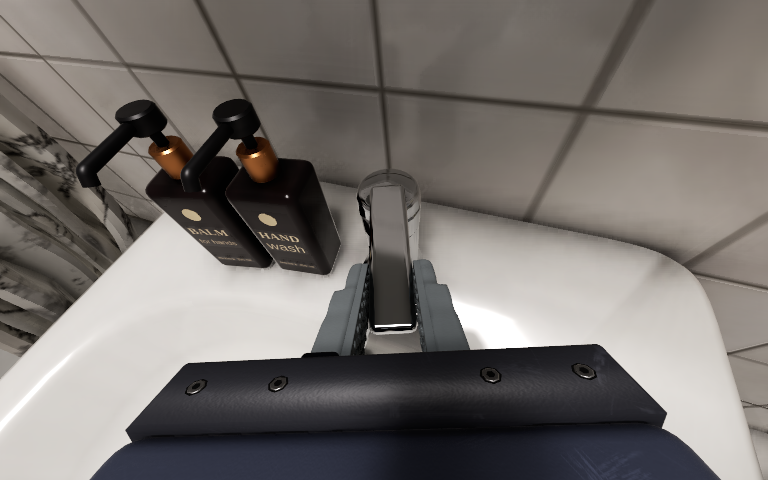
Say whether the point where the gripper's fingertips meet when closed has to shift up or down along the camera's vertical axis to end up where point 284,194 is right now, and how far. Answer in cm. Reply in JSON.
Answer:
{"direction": "up", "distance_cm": 5.3}

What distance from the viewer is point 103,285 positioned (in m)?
0.299

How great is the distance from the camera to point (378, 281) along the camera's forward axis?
5.81 inches

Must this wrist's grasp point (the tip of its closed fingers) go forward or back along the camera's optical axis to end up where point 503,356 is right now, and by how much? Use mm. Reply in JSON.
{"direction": "back", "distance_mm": 93}

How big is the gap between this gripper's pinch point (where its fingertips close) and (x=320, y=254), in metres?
0.107

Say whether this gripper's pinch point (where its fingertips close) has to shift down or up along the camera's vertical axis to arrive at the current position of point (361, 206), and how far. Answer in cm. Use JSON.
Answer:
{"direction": "up", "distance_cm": 4.5}

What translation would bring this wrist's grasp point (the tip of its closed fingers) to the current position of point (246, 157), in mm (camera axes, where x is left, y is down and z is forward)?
(93, -75, 18)

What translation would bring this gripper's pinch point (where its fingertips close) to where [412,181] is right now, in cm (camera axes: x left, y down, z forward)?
(-1.6, -6.3, 3.8)

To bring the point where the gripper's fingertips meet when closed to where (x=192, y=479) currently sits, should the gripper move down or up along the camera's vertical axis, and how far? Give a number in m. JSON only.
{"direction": "down", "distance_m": 0.020}

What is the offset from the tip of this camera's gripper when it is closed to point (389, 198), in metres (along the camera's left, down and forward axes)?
(0.001, -0.048, 0.019)

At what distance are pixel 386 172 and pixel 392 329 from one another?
4.61 inches

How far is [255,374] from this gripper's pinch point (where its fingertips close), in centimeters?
10.0

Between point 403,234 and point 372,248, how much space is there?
0.066 ft

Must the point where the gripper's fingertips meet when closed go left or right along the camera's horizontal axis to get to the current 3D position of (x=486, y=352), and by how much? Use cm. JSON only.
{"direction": "right", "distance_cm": 2.2}

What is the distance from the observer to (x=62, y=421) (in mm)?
259

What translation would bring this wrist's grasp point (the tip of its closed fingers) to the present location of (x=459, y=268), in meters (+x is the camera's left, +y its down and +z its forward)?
(-0.069, 0.007, 0.111)

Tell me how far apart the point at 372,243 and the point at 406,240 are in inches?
0.78

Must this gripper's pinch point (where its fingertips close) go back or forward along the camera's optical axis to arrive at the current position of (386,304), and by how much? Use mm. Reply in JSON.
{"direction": "back", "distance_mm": 23}

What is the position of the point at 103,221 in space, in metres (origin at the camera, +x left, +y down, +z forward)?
(0.529, -0.035, 0.526)

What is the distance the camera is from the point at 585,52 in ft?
0.556
